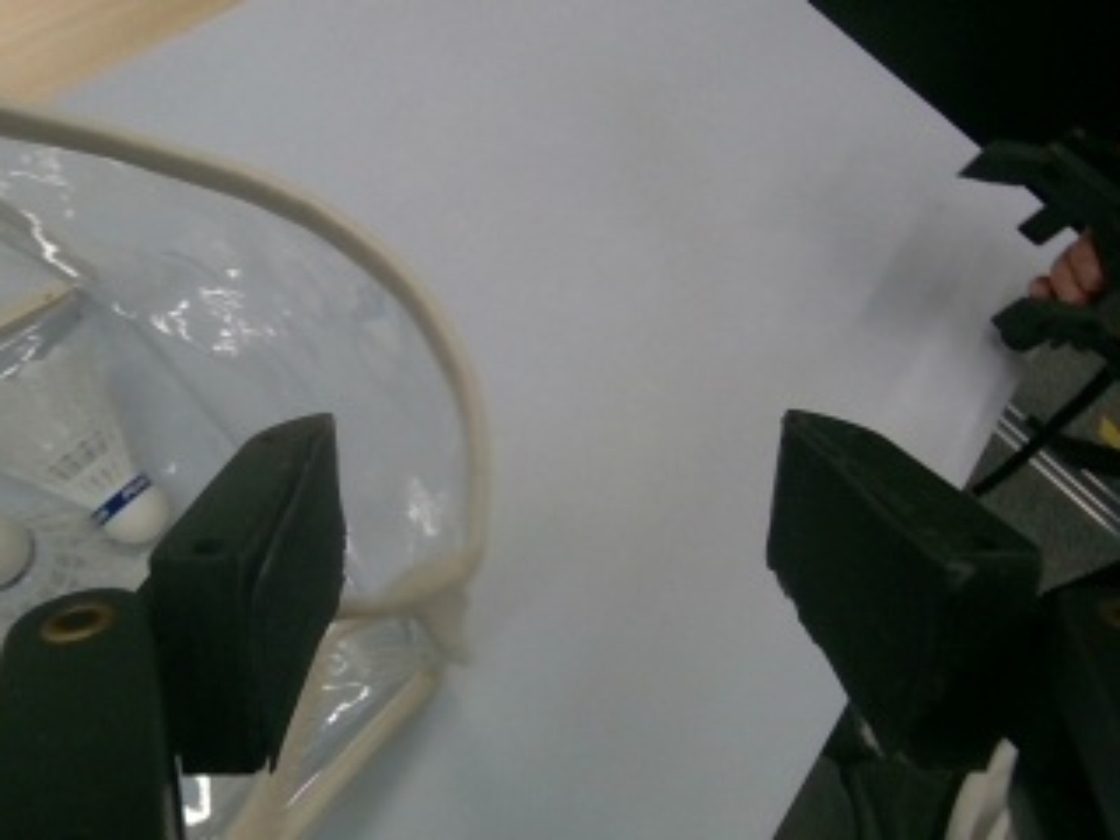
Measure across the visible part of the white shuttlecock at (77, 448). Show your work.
Actual size ~ 4.4 cm
Opposite edges: (51, 492), (108, 396)
Size in the image = sqrt((108 - 51)**2 + (492 - 396)**2) = 112 px
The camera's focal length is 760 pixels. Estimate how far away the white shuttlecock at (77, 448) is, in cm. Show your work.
Depth = focal length * actual size / size in the image = 760 * 4.4 / 112 = 29.9 cm
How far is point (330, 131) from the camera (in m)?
0.416
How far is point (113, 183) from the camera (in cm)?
37.0
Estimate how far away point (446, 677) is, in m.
0.333
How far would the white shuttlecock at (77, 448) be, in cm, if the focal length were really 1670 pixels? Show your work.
Depth = focal length * actual size / size in the image = 1670 * 4.4 / 112 = 65.6 cm
